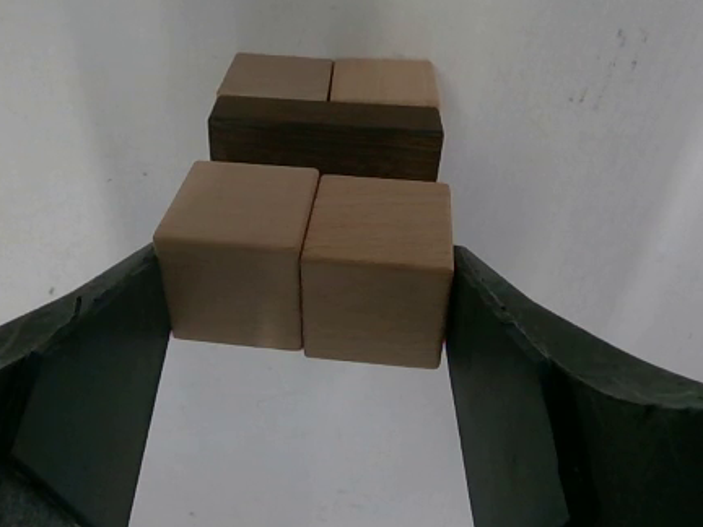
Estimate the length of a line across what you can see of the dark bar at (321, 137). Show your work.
Physical span ≈ 6.0 cm
Endpoints: (208, 130), (442, 145)
Apparent span = sqrt((442 - 208)^2 + (145 - 130)^2) = 234 px
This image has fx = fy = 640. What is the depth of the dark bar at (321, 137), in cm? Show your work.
Depth = focal length * physical span / apparent span = 640 * 6.0 / 234 = 16.4 cm
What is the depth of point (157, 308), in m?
0.13
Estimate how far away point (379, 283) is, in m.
0.13
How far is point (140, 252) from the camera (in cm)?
13.3
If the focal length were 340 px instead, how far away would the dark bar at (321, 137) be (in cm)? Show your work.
Depth = focal length * physical span / apparent span = 340 * 6.0 / 234 = 8.7 cm
